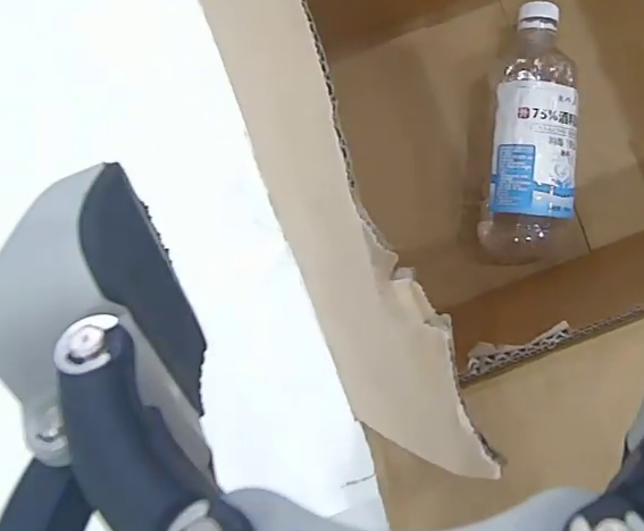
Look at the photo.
Prompt: how far is point (360,418) from point (421,253) in real life
Report lengths in centimeters. Digits only.
Response: 17.9

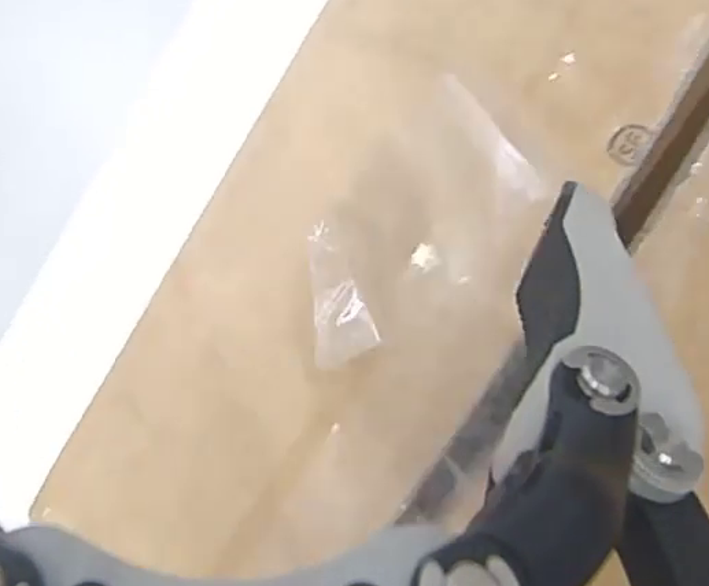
Prompt: how far is point (342,384) from point (405,32) in real life
Report lengths in centimeters. Digits only.
Response: 11.0

